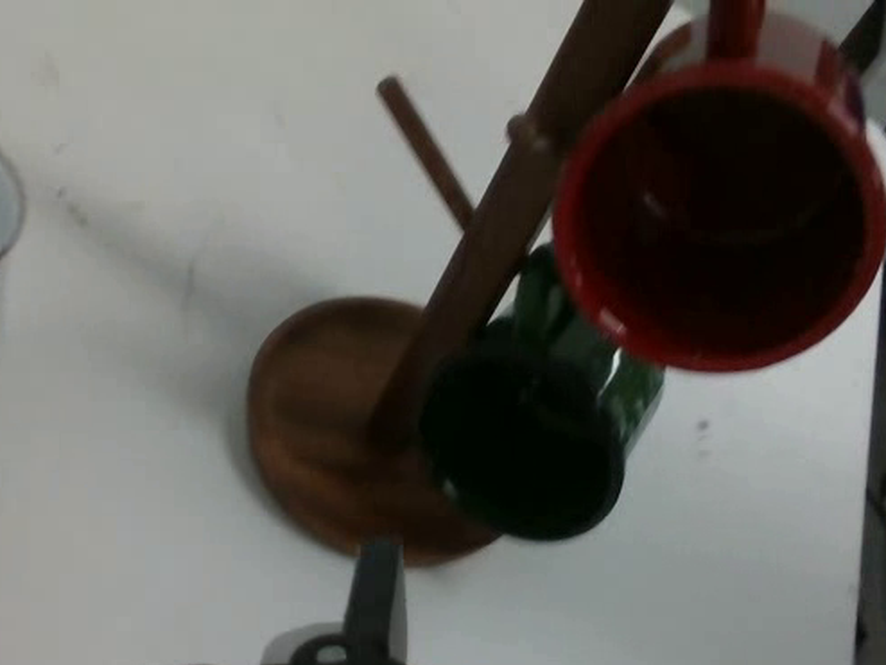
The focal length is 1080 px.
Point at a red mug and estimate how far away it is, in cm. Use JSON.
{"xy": [721, 207], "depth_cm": 39.6}
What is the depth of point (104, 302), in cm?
47.2
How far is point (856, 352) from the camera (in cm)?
66.8
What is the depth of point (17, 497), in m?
0.41
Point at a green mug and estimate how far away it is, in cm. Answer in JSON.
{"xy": [535, 416], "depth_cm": 42.5}
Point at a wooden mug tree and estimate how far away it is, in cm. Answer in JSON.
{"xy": [339, 377], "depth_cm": 48.2}
